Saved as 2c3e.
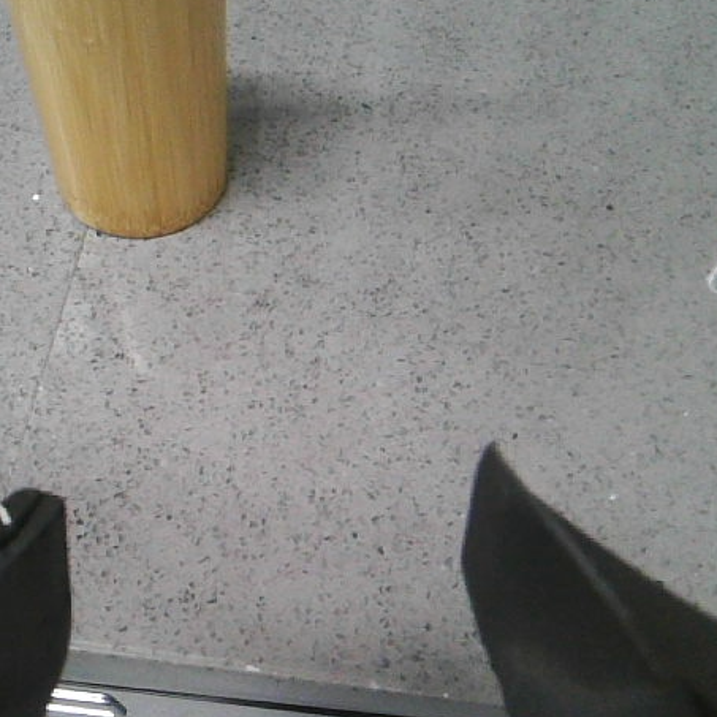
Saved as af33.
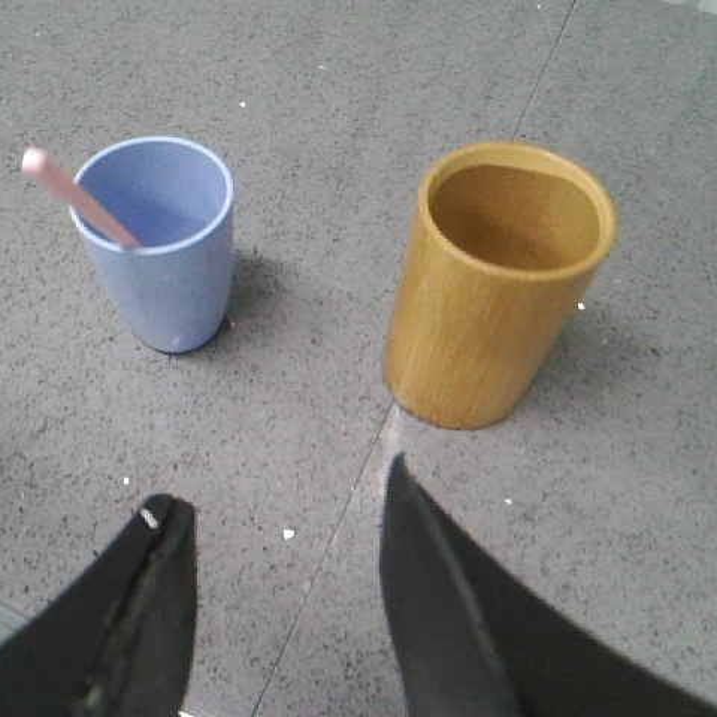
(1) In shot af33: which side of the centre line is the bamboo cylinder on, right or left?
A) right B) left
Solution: A
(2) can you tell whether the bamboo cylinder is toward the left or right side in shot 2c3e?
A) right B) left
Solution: B
